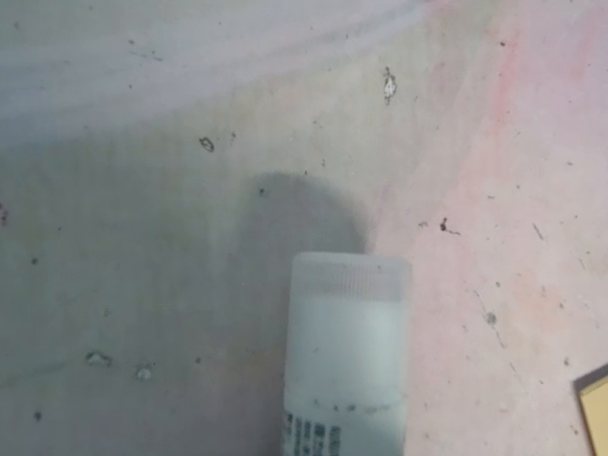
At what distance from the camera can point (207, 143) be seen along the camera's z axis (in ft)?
0.338

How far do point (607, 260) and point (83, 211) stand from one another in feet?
0.453

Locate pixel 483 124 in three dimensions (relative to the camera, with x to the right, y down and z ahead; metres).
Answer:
(0.049, -0.026, 0.118)

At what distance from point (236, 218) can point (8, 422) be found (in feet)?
0.190

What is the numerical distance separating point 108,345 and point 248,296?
30 mm

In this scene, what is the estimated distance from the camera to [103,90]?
100 millimetres

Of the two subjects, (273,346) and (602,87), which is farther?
(602,87)

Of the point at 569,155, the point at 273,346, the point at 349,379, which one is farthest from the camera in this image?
the point at 569,155

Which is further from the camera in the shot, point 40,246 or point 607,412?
point 607,412

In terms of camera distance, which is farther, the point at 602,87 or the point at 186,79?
the point at 602,87

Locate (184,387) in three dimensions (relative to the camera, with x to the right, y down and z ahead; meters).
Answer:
(-0.026, 0.032, 0.098)

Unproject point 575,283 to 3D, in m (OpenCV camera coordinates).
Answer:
(0.078, 0.015, 0.120)

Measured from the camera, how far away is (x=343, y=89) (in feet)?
0.362

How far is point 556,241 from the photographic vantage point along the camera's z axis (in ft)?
0.394

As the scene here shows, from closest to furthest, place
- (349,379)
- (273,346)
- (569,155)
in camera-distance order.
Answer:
(349,379), (273,346), (569,155)

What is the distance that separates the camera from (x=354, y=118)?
11.0 cm

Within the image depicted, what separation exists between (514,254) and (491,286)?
11 mm

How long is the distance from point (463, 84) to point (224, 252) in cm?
7.5

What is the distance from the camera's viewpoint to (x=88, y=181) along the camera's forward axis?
0.321 feet

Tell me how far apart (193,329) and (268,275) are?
20 millimetres

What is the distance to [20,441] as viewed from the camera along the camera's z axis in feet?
0.302

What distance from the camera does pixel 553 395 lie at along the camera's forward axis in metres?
0.116

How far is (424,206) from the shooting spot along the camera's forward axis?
11.3 centimetres
